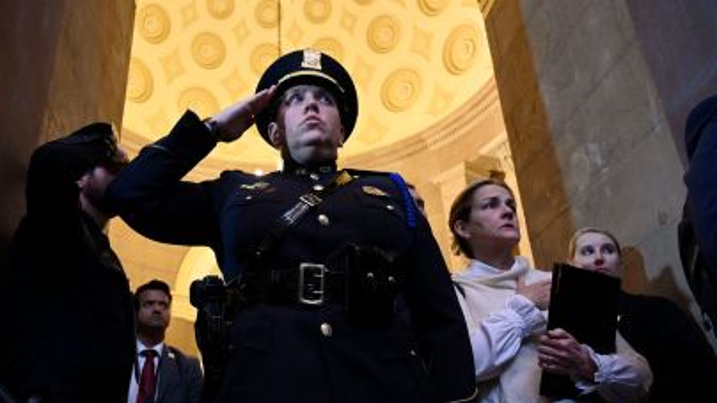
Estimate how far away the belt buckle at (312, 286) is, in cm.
159.8
